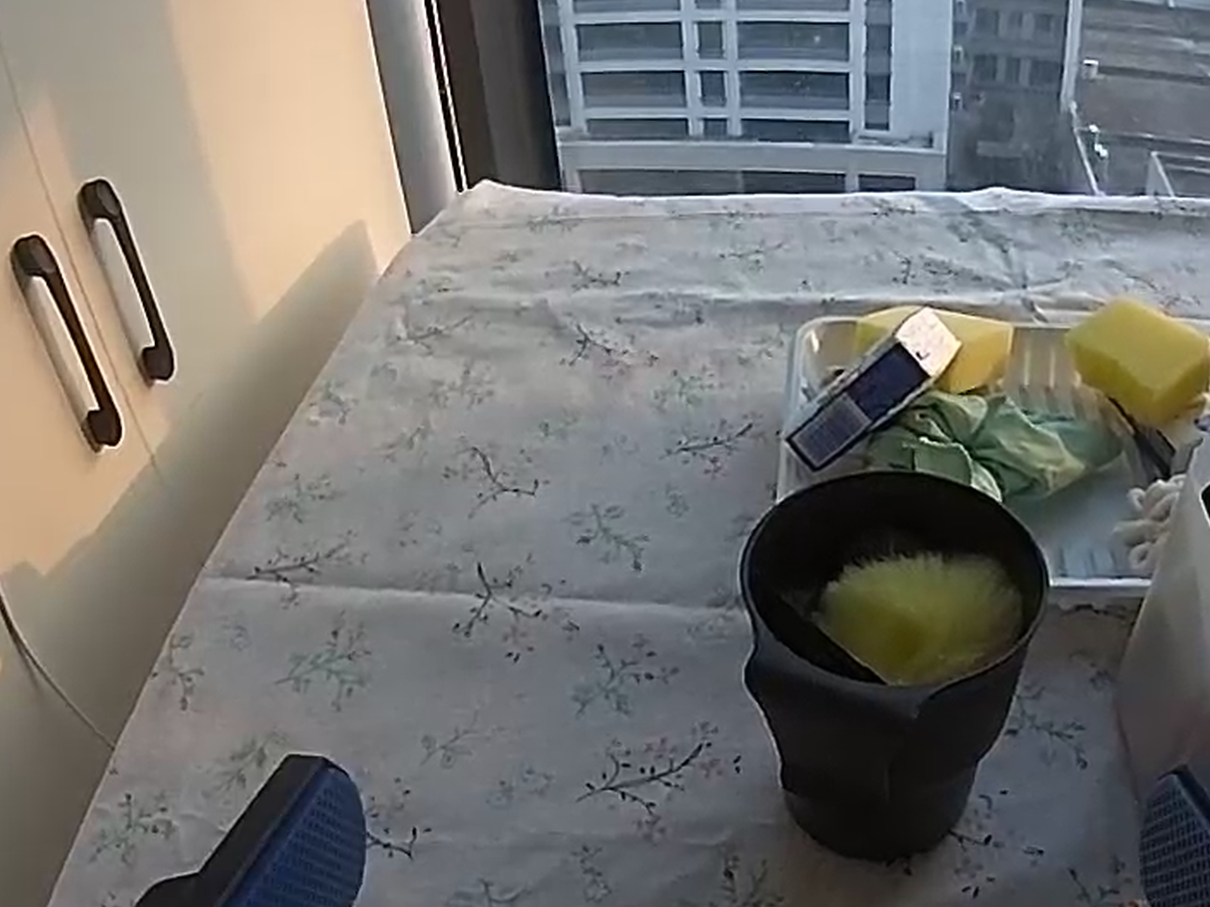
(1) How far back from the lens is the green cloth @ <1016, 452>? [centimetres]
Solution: 46.0 centimetres
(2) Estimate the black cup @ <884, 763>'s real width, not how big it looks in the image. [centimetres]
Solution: 7.7 centimetres
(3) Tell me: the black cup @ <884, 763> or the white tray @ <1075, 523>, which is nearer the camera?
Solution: the black cup
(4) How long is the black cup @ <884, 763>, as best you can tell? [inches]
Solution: 5.0 inches
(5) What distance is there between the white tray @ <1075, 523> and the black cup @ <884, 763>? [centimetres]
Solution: 23.5 centimetres
